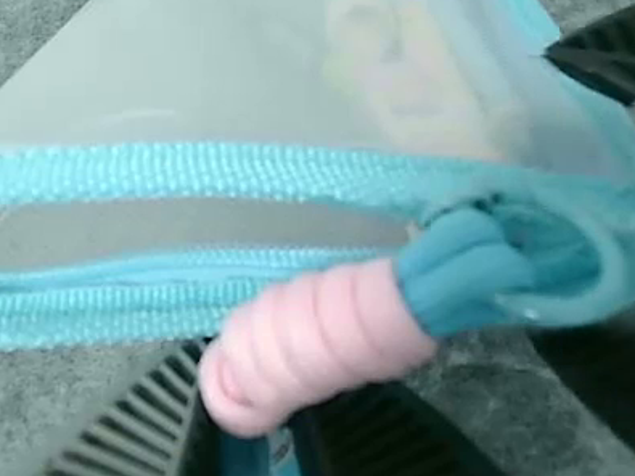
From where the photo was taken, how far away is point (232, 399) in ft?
0.326

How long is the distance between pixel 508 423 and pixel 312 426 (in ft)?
0.345

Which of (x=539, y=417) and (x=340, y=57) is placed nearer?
(x=539, y=417)

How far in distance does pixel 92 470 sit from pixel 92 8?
22.3cm

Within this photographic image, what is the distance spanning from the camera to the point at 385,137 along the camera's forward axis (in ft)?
0.633

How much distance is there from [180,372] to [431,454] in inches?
1.54

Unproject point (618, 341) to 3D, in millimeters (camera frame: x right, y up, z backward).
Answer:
(48, -16, -116)

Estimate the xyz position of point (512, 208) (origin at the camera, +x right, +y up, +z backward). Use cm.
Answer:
(2.8, 0.4, -10.3)

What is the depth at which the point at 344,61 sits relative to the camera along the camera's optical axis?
21.8cm

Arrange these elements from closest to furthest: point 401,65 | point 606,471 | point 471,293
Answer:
1. point 471,293
2. point 606,471
3. point 401,65

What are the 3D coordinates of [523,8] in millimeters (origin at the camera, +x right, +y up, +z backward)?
(66, 74, -231)

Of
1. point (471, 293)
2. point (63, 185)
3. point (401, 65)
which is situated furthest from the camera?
point (401, 65)

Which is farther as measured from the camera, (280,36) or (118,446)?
(280,36)

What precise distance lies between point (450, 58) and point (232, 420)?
14.9 centimetres

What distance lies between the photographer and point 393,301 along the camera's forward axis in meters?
0.085

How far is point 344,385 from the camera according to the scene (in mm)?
92

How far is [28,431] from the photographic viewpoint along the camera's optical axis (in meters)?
0.213

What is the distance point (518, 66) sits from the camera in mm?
211

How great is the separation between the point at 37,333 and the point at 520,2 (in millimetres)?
187

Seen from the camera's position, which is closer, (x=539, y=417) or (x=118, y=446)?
(x=118, y=446)

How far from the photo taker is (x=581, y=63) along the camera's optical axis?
0.139 metres

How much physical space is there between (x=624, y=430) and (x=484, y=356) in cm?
8.7

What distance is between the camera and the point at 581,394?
0.120 m
